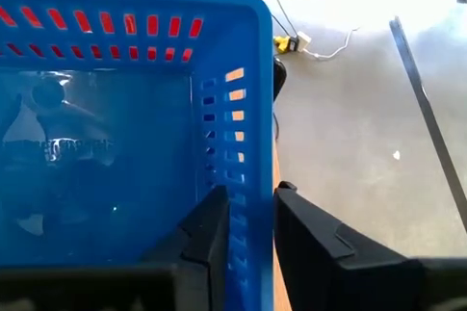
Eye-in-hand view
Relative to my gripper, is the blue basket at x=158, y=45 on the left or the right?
left
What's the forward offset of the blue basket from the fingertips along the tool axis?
about 46 millimetres
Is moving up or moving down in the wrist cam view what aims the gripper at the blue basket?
up
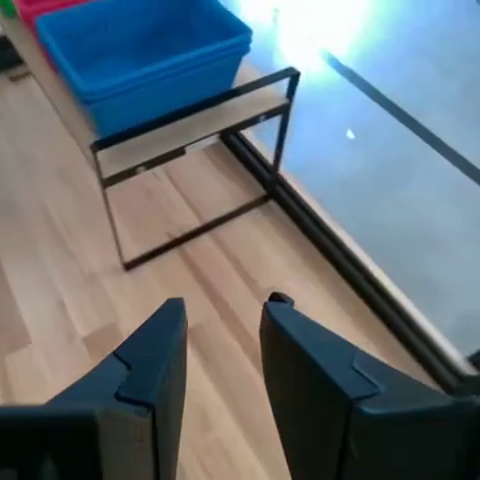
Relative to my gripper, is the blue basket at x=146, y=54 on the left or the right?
left
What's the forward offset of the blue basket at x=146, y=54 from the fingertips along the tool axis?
about 373 millimetres
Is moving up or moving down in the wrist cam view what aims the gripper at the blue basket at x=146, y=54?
up
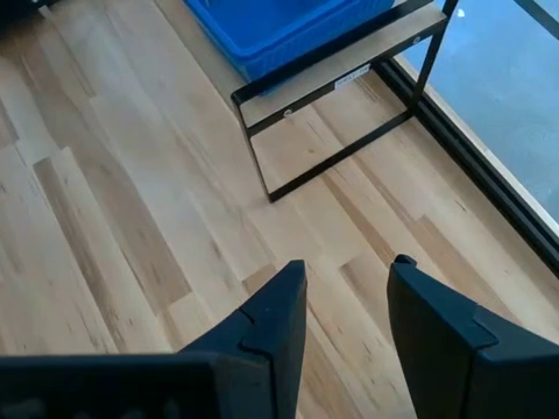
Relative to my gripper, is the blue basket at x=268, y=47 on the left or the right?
left
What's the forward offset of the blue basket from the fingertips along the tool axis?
about 152 millimetres
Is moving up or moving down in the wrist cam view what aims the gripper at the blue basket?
up
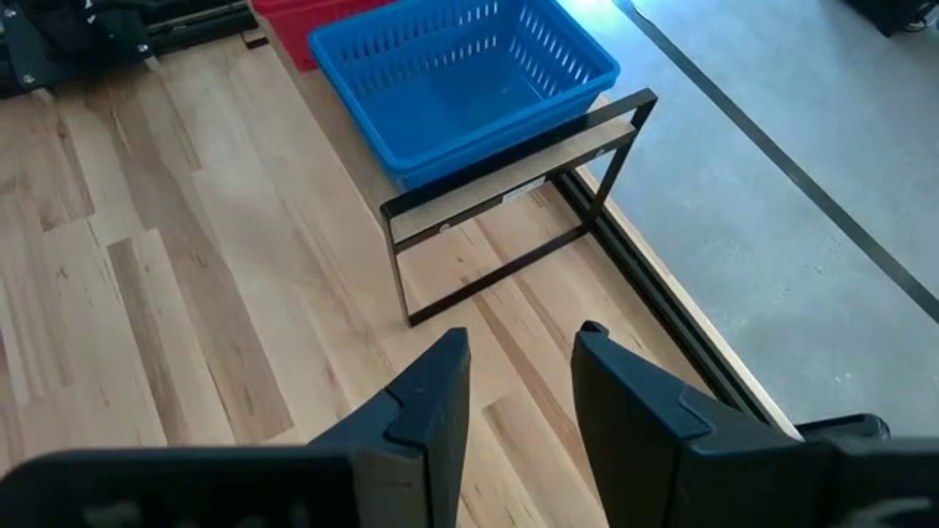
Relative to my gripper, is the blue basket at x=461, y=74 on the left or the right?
left
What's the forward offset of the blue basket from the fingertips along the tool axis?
about 285 millimetres
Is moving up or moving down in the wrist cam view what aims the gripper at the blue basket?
up
